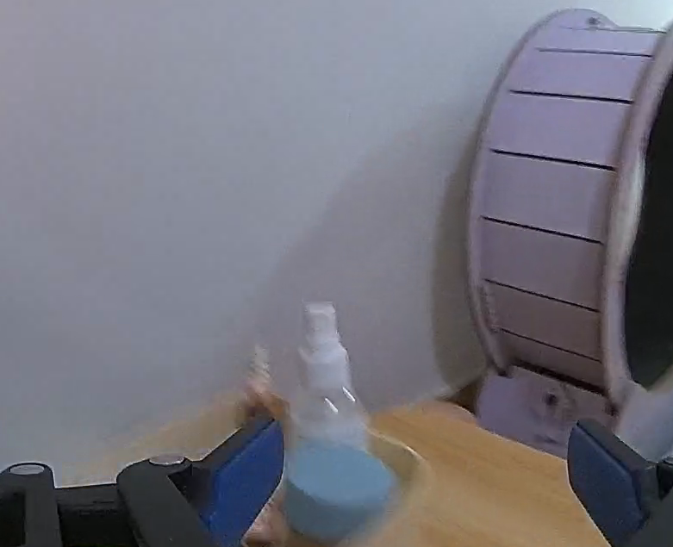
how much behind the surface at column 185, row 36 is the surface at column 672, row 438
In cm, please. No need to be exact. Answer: 46
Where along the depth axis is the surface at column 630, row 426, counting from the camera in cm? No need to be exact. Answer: 111
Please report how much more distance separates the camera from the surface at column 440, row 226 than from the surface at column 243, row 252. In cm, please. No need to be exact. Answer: 28
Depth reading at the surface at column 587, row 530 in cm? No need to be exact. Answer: 33
